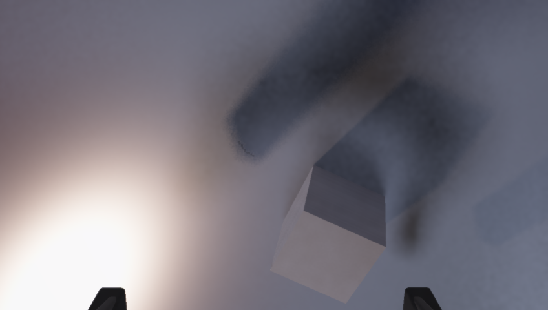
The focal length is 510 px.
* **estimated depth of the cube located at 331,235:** 15.0 centimeters.
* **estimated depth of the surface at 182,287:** 21.0 centimeters.
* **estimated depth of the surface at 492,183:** 16.2 centimeters.
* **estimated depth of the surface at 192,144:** 17.5 centimeters.
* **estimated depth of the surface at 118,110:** 17.4 centimeters.
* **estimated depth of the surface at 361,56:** 15.0 centimeters.
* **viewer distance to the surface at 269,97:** 16.1 centimeters.
